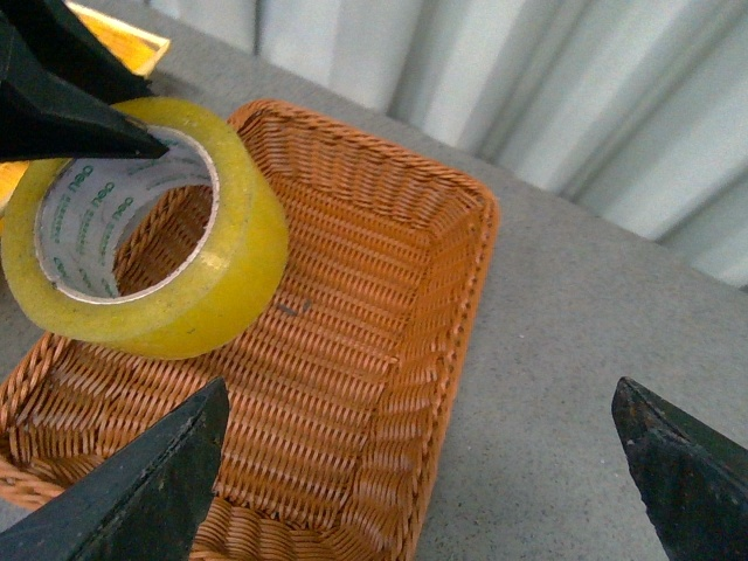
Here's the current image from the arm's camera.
<question>Hit the yellow tape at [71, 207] from its right side, as seen in the image: would it move toward the picture's middle?</question>
<answer>No</answer>
<question>On which side of the yellow tape, right or left as the camera sees it, should a brace go so it doesn't tip when the gripper pulls it sideways?</question>
<answer>Right</answer>
